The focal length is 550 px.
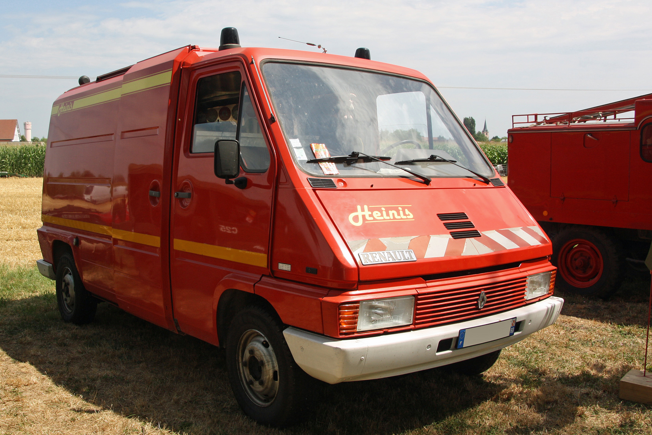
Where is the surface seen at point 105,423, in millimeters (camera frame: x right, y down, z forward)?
(-1512, 1408, 3799)

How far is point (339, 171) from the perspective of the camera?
3.52 metres

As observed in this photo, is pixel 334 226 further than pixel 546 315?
No

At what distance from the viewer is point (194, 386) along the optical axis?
439cm

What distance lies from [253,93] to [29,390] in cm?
299

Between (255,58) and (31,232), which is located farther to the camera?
(31,232)

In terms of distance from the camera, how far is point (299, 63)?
12.9 feet

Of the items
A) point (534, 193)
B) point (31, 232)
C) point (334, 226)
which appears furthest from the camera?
point (31, 232)

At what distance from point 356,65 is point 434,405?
260 centimetres

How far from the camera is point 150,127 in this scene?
4.56m

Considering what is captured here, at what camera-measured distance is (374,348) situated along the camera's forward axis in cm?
296

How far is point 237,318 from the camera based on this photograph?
368 centimetres

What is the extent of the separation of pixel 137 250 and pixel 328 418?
7.10 feet

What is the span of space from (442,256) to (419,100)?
1.83 m

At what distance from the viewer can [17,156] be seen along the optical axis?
4181cm

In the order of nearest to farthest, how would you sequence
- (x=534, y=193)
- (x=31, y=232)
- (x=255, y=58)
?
(x=255, y=58) → (x=534, y=193) → (x=31, y=232)

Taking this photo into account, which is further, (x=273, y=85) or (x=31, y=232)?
(x=31, y=232)

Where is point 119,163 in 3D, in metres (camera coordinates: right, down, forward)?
(-1.86, -0.48, 4.98)

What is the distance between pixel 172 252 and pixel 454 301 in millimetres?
2216

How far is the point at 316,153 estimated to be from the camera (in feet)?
11.6

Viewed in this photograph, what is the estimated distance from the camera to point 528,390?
4.29m

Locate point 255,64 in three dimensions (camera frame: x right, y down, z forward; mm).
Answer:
(-467, -1019, 3689)

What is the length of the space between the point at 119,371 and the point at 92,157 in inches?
83.6
